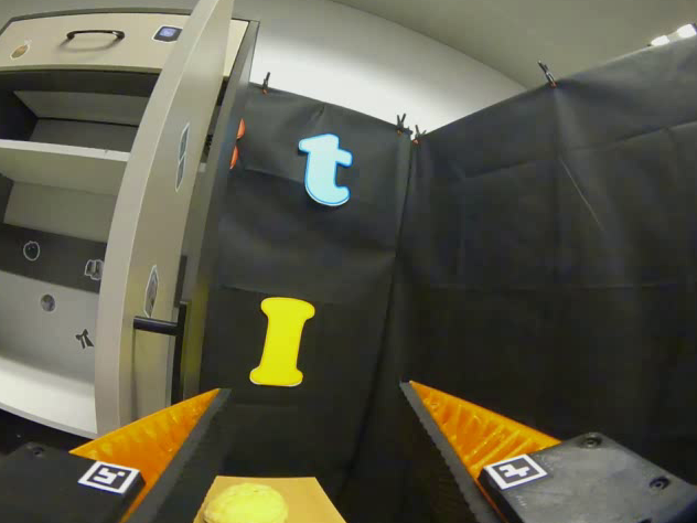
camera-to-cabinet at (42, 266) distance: 56.9 centimeters
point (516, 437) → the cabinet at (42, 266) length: 87.0 centimeters
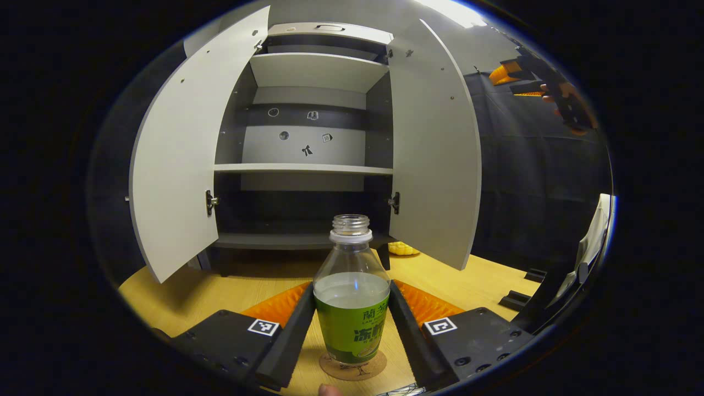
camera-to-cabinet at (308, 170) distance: 40.3 centimeters
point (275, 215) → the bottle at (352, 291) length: 57.5 centimeters
